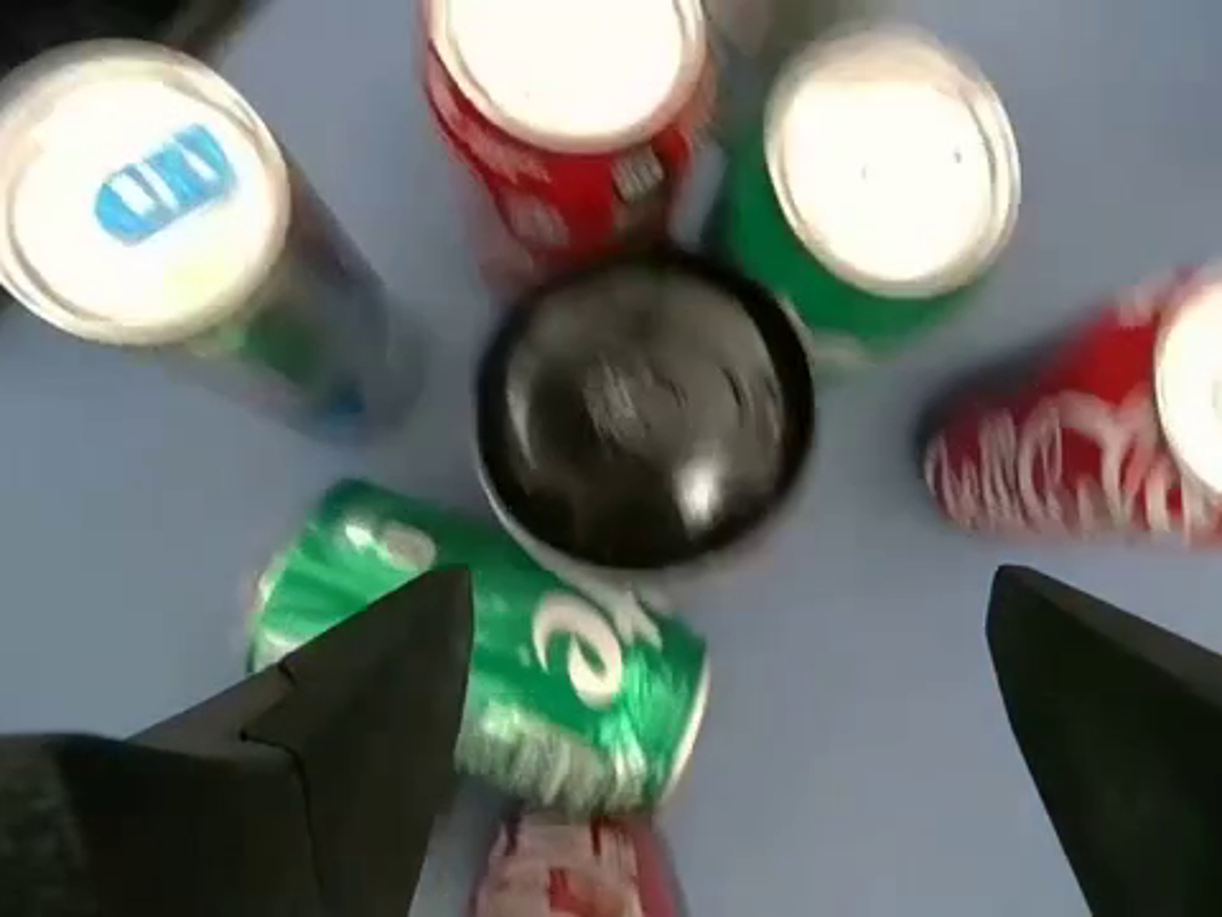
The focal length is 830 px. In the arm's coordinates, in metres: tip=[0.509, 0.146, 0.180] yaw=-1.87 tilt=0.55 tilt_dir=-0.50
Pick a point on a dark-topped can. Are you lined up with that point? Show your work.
Dark-topped can: pixel (645, 421)
Going straight down, the gripper lands at: (643, 608)
Gap right in the picture ≈ -0.011 m
Gap up in the picture ≈ 0.026 m
Picture right, in the arm's axes = (cos(yaw), sin(yaw)) = (cos(-1.87), sin(-1.87)) = (-0.295, -0.956)
Picture up, in the arm's axes = (-sin(yaw), cos(yaw)) = (0.956, -0.295)
Move = gap right · picture right + gap up · picture up = -0.011 · (-0.295, -0.956) + 0.026 · (0.956, -0.295) = (0.028, 0.003) m
Target = tip + move = (0.509, 0.146) + (0.028, 0.003) = (0.537, 0.149) m
Length of the move = √(0.028² + 0.003²) = 0.028 m
Lined up (within 0.02 m)? 0.028 ≥ 0.02, so no
